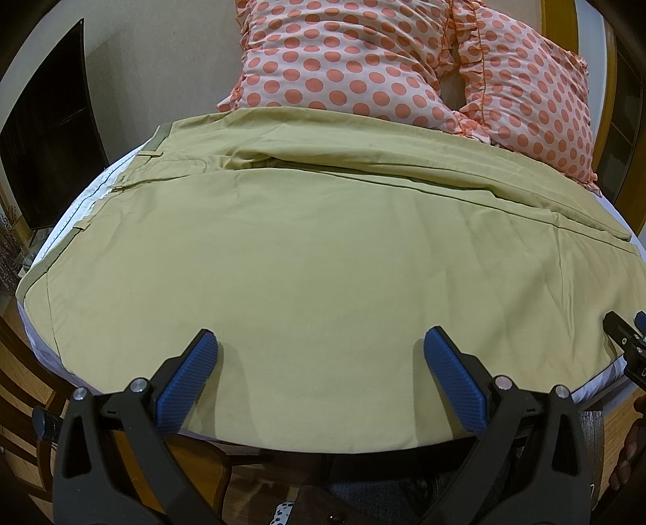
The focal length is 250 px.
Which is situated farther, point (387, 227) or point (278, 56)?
point (278, 56)

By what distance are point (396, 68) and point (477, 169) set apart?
0.273m

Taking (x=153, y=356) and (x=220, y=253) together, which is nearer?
(x=153, y=356)

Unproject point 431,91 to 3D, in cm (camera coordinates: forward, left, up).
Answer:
(35.3, -20.7, 33.1)

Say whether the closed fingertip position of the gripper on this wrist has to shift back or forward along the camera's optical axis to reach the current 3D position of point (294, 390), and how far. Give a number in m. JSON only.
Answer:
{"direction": "back", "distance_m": 0.030}

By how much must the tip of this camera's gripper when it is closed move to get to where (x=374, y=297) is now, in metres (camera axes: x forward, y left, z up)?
(0.006, -0.029, 0.017)

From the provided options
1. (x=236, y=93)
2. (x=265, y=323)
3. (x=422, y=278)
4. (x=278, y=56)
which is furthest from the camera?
(x=236, y=93)

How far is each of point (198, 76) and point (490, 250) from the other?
2.424 ft

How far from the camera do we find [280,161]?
0.235 meters

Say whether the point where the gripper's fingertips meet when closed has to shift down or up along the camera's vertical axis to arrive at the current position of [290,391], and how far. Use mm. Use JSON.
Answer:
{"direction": "down", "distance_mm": 22}

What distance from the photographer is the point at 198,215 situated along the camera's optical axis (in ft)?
0.626

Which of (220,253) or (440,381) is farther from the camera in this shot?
(220,253)

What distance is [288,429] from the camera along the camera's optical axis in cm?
8.8

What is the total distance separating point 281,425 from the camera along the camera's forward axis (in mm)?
90

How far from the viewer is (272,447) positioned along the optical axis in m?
0.082

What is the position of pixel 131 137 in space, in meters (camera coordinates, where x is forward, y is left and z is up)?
(0.571, 0.650, 0.434)

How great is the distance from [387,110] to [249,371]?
1.376ft

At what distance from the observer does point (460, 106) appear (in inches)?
16.99

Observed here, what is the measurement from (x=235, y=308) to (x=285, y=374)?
1.87 inches

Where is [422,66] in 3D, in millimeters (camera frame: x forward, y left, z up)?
(349, -201, 400)

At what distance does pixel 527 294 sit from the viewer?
0.132 metres

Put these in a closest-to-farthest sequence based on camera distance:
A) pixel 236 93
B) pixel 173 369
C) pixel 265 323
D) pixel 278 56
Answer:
pixel 173 369 < pixel 265 323 < pixel 278 56 < pixel 236 93

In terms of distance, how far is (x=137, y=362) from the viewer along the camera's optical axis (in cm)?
10.2

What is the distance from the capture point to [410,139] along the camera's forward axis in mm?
314

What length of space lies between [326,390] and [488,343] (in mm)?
93

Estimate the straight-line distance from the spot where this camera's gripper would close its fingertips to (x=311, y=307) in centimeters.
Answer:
1.3

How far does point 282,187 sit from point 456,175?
173 millimetres
